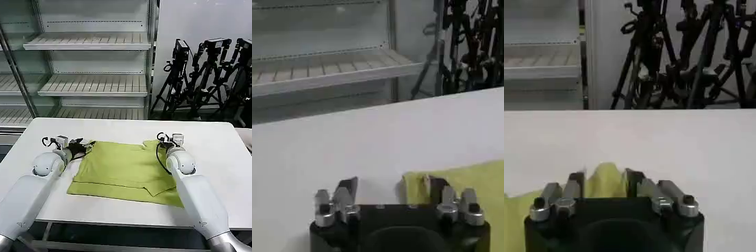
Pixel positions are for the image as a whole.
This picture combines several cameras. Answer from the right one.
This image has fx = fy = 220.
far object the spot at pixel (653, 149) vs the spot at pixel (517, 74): the spot at pixel (517, 74)
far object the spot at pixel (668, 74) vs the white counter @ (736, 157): the spot at pixel (668, 74)
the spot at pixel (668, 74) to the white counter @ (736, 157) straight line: 68.4 cm
